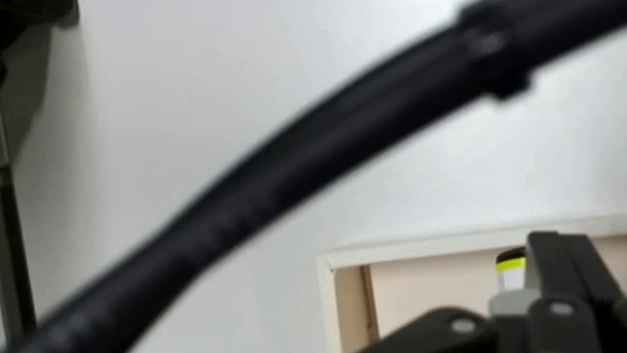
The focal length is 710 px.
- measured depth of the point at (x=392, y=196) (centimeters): 27.3
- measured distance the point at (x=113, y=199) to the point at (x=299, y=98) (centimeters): 10.1
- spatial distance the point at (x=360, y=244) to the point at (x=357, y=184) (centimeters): 2.4
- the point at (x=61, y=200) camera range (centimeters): 34.5
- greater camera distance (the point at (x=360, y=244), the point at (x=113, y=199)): point at (x=113, y=199)
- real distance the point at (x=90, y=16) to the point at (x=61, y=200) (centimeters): 8.4
